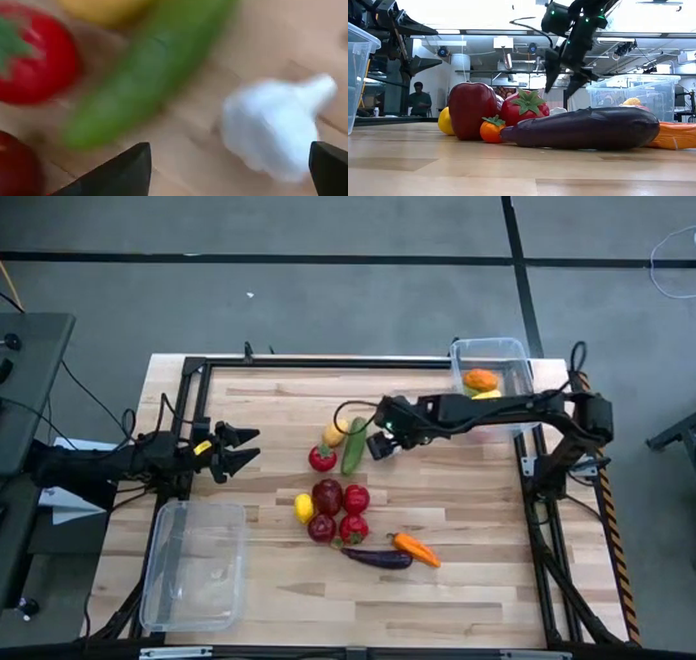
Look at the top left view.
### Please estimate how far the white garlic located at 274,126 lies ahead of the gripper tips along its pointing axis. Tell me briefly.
Roughly 1.6 in ahead of the tips.

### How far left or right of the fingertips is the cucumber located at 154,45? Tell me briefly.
Looks like 1.7 in left.

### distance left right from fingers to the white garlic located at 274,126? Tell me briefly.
Roughly 0.9 in right for the white garlic located at 274,126.

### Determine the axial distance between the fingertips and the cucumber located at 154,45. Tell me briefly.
3.3 in forward.

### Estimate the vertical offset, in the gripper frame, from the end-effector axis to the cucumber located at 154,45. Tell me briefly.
1.1 in up in the wrist view.

